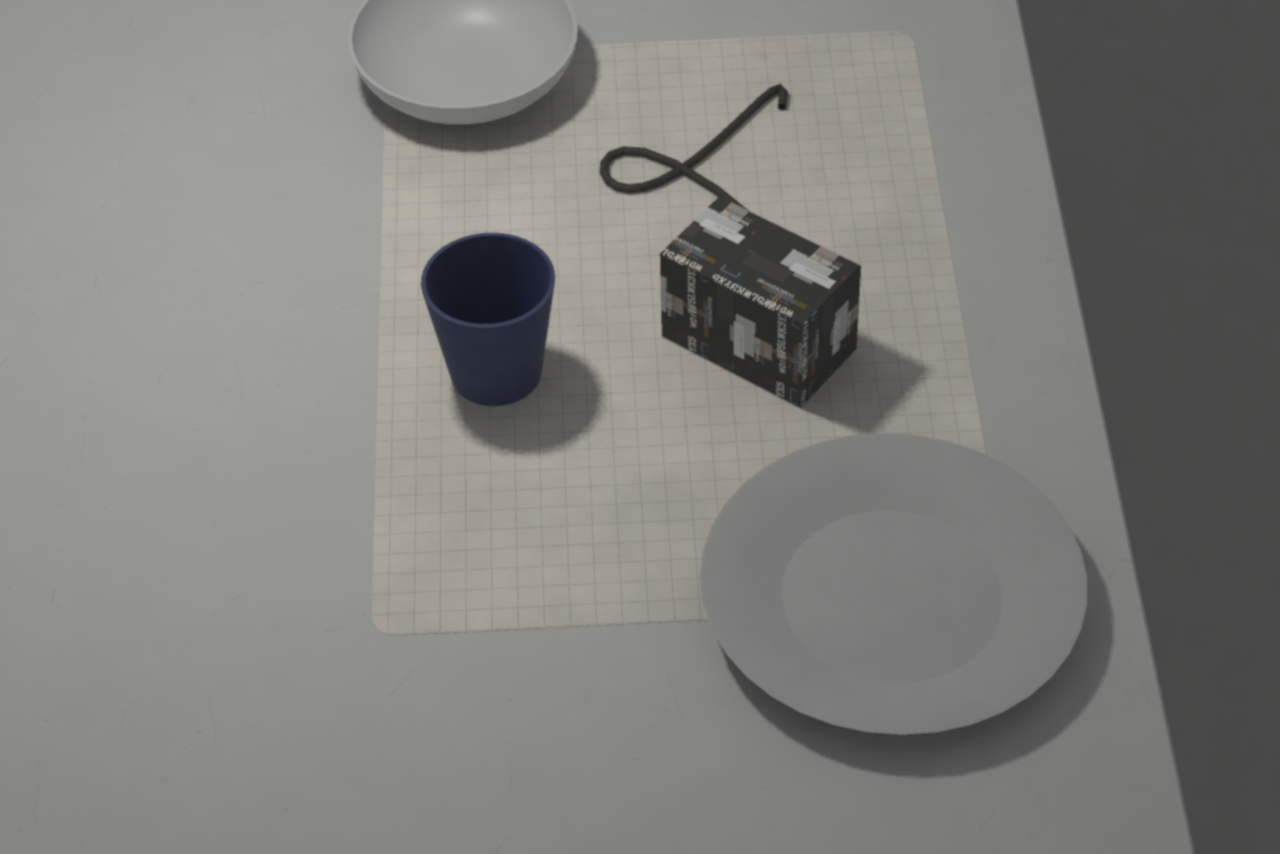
the plate at (893, 583) vs the bowl at (462, 54) farther: bowl
length of the cup (cm): 11
estimated width of the plate at (893, 583) (cm): 24
required jaw opening for the cup (cm): 8
